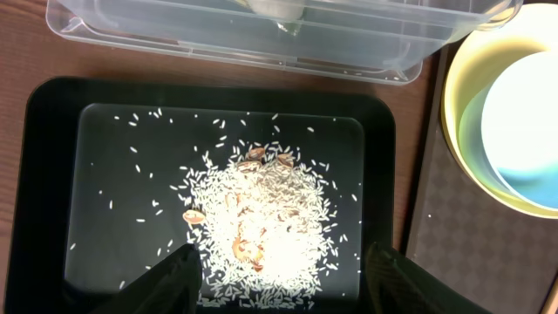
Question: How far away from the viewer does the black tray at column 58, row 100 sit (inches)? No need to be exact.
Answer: approx. 9 inches

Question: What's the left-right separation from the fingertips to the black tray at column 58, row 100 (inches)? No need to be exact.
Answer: 7 inches left

